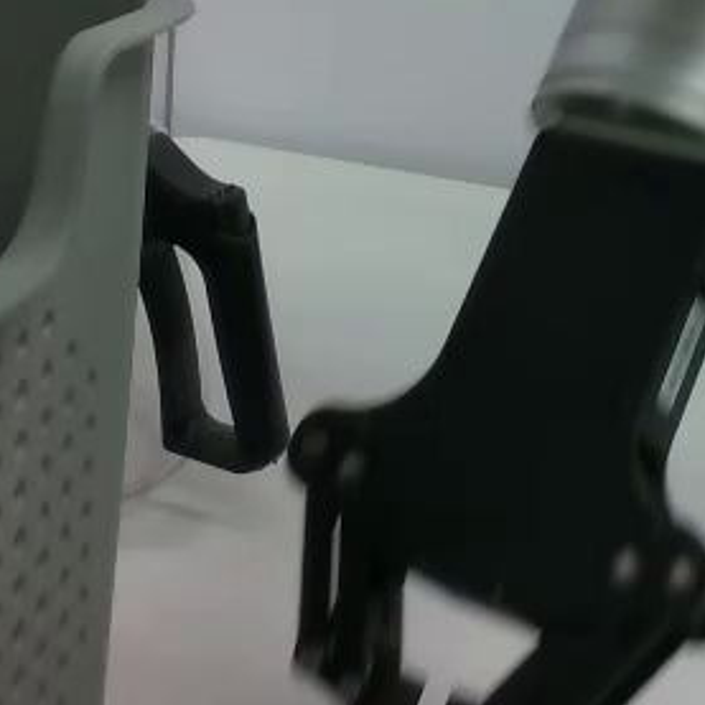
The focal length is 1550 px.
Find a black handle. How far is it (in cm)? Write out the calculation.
Pixel: (197, 215)
Opposite edges: (183, 154), (232, 471)
Apparent size = sqrt((232 - 183)^2 + (471 - 154)^2) = 321 px
Real size: about 10.2 cm
Depth = focal length * real size / apparent size = 1550 * 10.2 / 321 = 49.3 cm
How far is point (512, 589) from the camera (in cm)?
28.0
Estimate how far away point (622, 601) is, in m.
0.273
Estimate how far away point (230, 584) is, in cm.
47.0
